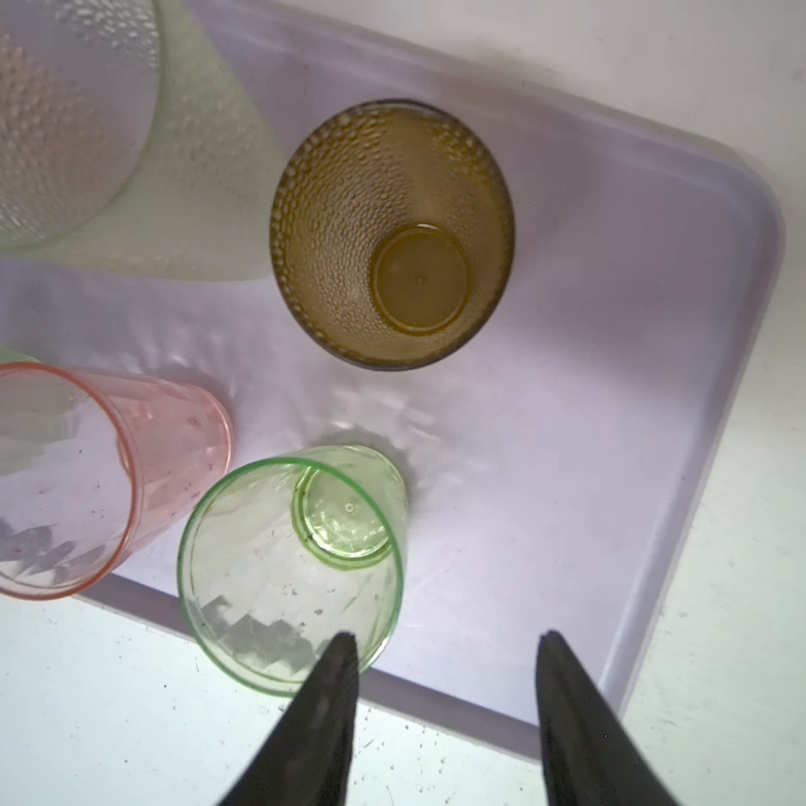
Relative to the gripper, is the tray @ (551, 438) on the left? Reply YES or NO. NO
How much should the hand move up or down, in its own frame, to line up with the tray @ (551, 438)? 2.5 centimeters down
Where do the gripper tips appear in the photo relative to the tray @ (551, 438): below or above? below
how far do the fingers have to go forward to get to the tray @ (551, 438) 11.9 centimeters
